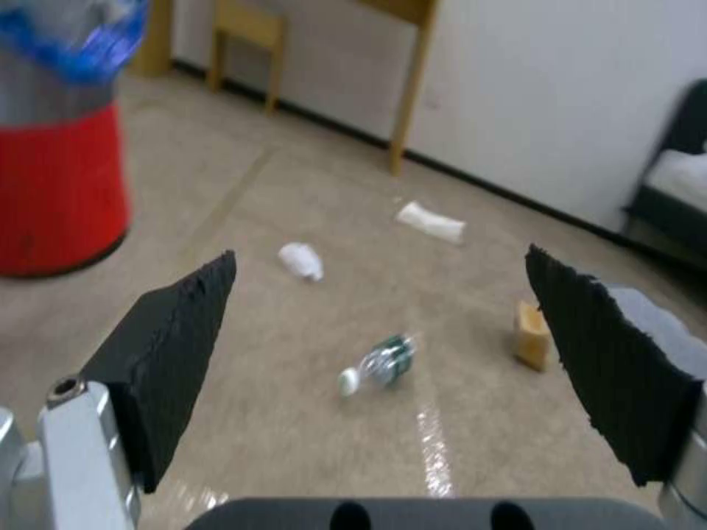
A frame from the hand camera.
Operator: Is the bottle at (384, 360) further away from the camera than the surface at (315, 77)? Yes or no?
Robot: No.
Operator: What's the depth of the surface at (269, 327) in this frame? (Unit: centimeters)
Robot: Around 70.4 centimeters.
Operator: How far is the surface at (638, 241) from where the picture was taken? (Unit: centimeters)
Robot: Roughly 226.7 centimeters from the viewpoint.
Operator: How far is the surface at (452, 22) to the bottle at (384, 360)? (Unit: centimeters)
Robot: ~190.0 centimeters
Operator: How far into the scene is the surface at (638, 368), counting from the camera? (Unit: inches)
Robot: Approximately 3.2 inches.
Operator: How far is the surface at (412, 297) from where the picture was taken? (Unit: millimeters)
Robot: The depth is 975 millimeters.
